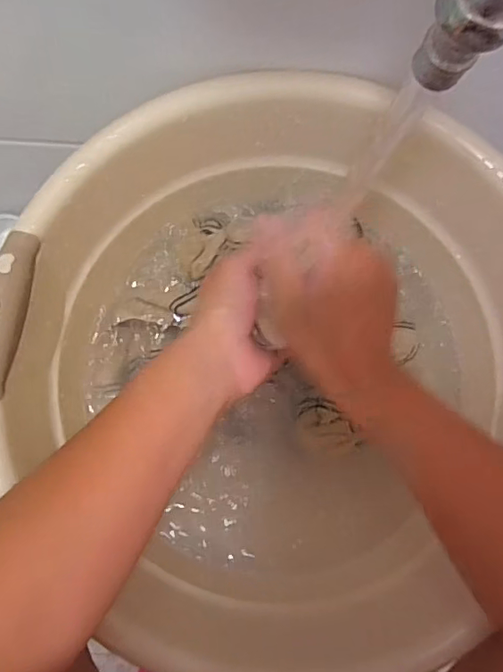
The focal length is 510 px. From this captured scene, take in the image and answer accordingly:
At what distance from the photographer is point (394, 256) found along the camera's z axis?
1.597ft

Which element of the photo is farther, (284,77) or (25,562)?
(284,77)

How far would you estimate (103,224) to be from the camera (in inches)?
15.83

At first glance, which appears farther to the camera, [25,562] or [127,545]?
[127,545]

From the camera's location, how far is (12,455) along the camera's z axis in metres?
0.335

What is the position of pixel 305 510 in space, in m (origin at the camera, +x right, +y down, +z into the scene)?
(0.046, 0.153, 0.439)

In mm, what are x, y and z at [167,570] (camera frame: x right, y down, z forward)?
(-69, 191, 400)

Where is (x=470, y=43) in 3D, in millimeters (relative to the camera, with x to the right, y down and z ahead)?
(54, -72, 133)

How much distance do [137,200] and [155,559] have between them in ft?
0.972

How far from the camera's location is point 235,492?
445 millimetres

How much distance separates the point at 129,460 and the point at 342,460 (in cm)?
23.3

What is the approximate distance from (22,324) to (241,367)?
159 mm

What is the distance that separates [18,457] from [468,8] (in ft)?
1.122

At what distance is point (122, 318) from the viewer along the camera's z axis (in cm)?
46.4

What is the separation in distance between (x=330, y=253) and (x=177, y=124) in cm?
16.5

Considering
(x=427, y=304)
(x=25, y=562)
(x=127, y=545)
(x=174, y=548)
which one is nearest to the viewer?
(x=25, y=562)

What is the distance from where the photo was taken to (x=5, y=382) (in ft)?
1.105

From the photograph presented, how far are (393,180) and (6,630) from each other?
0.397m

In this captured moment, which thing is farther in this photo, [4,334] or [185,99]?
[185,99]

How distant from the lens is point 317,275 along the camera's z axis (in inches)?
11.77

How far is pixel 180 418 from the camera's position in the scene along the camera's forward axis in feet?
0.933

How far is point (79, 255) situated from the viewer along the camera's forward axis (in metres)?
0.398

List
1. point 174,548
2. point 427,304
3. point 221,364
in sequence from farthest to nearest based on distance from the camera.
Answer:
point 427,304 → point 174,548 → point 221,364
